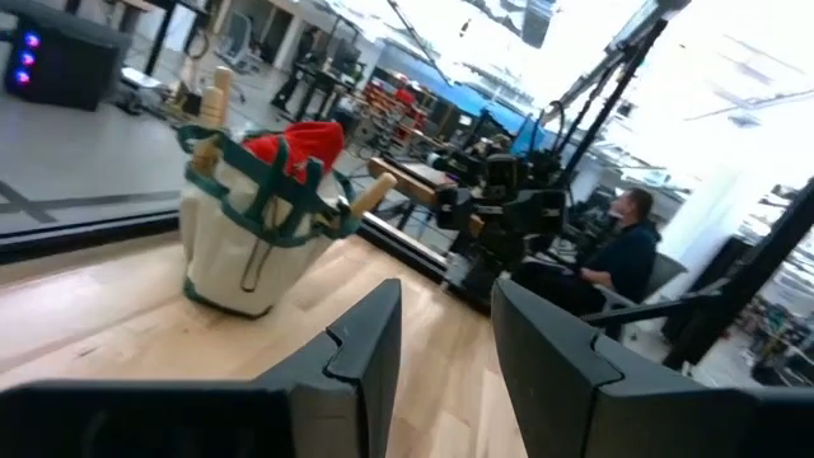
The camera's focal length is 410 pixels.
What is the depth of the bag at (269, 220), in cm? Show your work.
Physical span ~ 16.8 cm
Opposite edges: (179, 222), (357, 220)
Span in the image = sqrt((357 - 179)**2 + (222 - 220)**2) = 178 px
Depth = focal length * physical span / span in the image = 410 * 16.8 / 178 = 38.7 cm
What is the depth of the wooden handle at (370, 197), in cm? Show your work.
Physical span ~ 5.7 cm
Opposite edges: (353, 214), (393, 175)
Span in the image = sqrt((393 - 353)**2 + (214 - 175)**2) = 56 px
Depth = focal length * physical span / span in the image = 410 * 5.7 / 56 = 41.7 cm
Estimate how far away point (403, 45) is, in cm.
505.0
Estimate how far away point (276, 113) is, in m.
5.21
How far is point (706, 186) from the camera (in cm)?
487.0
